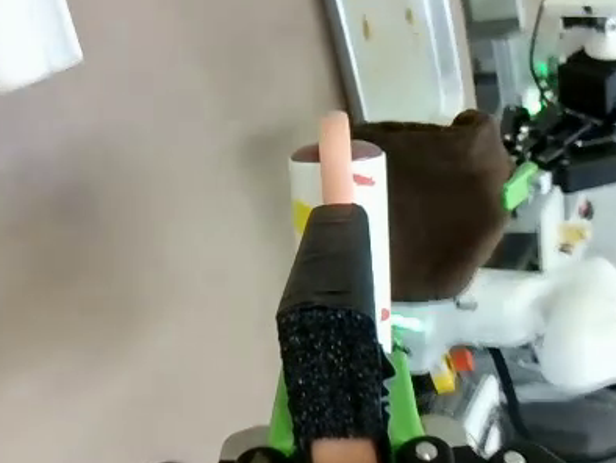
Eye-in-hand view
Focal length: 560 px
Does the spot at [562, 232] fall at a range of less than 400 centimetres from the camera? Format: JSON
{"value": true}
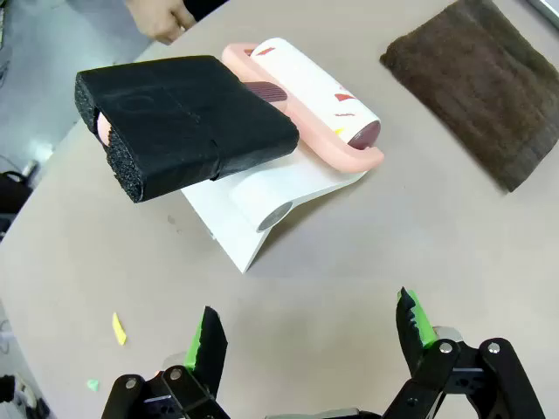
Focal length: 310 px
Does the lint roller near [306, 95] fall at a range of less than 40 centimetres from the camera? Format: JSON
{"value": true}
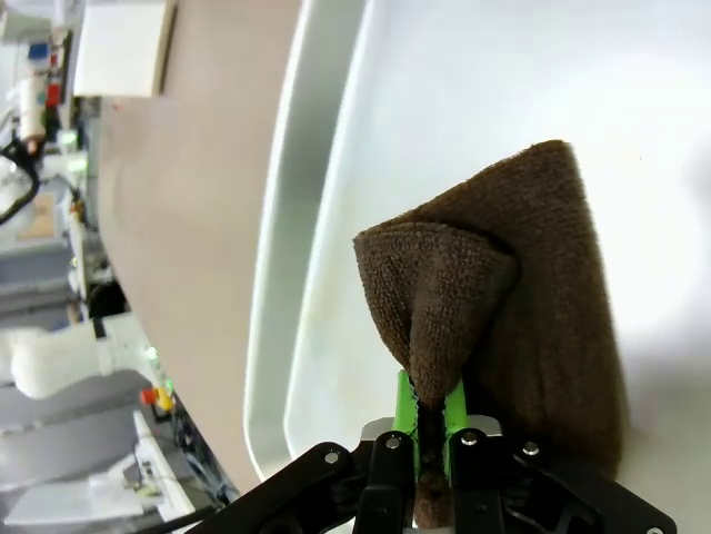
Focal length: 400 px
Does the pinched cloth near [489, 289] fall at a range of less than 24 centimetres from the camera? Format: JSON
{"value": true}
